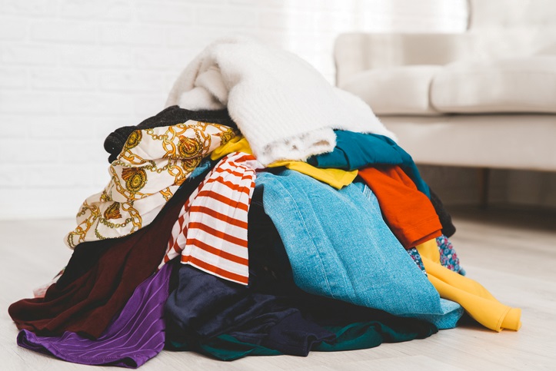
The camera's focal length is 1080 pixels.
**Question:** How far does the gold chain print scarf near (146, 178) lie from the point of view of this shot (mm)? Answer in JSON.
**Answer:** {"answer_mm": 1905}

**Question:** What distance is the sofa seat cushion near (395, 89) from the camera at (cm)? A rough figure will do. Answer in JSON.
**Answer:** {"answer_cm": 344}

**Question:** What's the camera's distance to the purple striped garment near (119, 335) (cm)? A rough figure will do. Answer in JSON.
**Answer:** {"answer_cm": 182}

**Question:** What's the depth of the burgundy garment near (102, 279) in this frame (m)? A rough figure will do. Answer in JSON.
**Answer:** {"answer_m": 1.90}

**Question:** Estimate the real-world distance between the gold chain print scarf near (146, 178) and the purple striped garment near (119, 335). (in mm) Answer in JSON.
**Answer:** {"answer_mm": 280}

